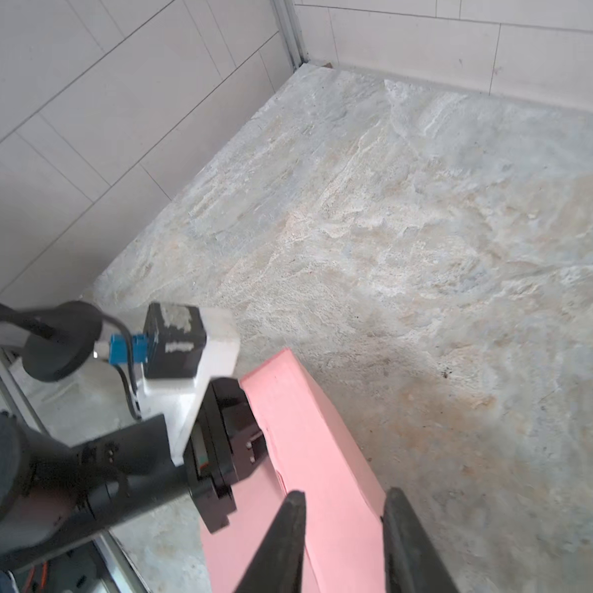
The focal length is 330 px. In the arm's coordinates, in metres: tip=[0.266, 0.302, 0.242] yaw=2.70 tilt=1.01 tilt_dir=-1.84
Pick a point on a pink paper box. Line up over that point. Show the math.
Pink paper box: pixel (317, 463)
Spot straight below the gripper: (376, 515)
Gap right in the picture ≈ -0.031 m
Gap up in the picture ≈ 0.023 m
Picture right, in the arm's axes = (cos(yaw), sin(yaw)) = (cos(2.70), sin(2.70)) = (-0.904, 0.427)
Picture up, in the arm's axes = (-sin(yaw), cos(yaw)) = (-0.427, -0.904)
Move = gap right * picture right + gap up * picture up = -0.031 * (-0.904, 0.427) + 0.023 * (-0.427, -0.904) = (0.018, -0.034) m
New position = tip + move = (0.266, 0.302) + (0.018, -0.034) = (0.284, 0.268) m
Length of the move = sqrt(0.018^2 + (-0.034)^2) = 0.038 m
Lined up to begin with (within 0.02 m)? 0.038 >= 0.02, so no
